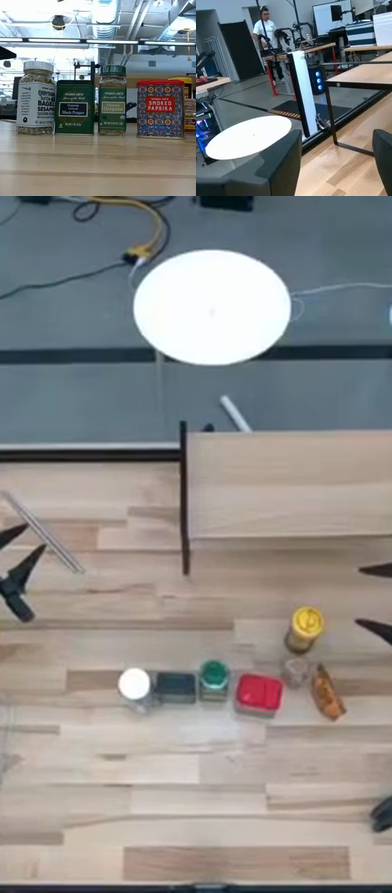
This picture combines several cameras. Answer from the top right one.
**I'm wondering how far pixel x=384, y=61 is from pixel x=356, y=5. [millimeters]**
Approximately 5692 mm.

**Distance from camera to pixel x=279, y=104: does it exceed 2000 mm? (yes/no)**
yes

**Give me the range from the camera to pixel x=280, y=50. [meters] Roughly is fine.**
I'd estimate 4.07 m.

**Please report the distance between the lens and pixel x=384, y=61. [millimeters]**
426 mm.

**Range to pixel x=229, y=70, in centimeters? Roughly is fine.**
Roughly 606 cm from the viewpoint.

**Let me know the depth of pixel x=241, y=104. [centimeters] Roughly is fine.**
About 420 cm.

